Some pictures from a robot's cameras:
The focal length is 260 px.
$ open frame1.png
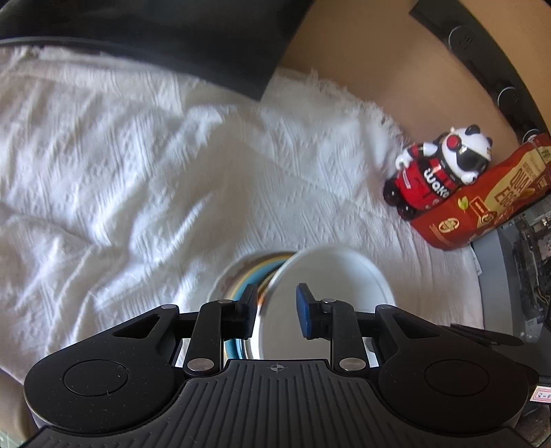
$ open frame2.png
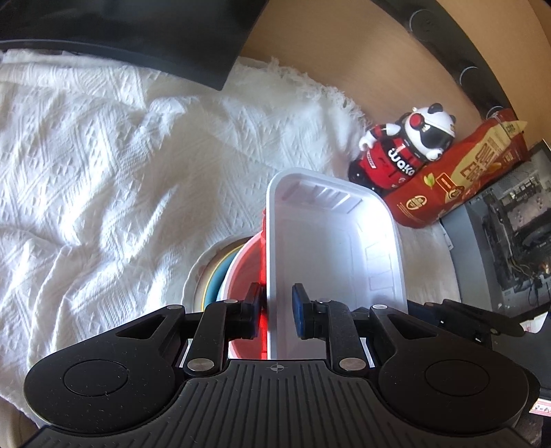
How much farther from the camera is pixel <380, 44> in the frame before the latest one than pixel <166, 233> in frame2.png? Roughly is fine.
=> 51 mm
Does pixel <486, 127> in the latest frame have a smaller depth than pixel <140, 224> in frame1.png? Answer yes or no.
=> no
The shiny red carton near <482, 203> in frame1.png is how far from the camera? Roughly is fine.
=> 358 mm
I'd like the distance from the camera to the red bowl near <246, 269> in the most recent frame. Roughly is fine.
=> 172 mm
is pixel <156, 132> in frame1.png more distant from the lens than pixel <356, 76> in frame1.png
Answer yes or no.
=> no
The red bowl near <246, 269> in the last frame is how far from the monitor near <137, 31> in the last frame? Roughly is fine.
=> 322 mm
